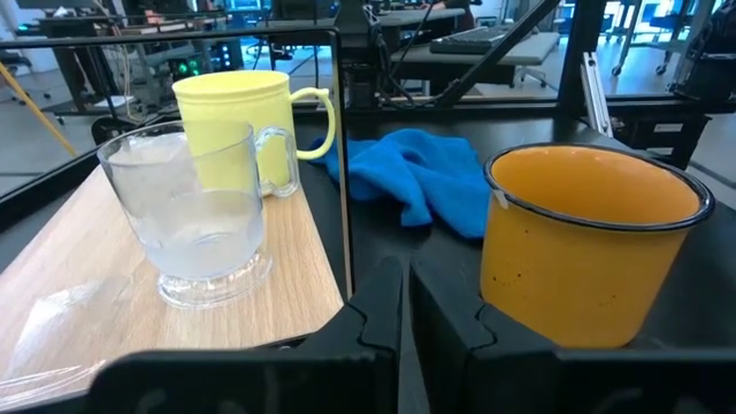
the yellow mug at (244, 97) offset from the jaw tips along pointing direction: 19 cm
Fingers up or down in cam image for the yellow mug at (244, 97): Up
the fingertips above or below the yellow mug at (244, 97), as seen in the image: Below
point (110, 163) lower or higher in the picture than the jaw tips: Higher
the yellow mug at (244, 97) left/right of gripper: Left
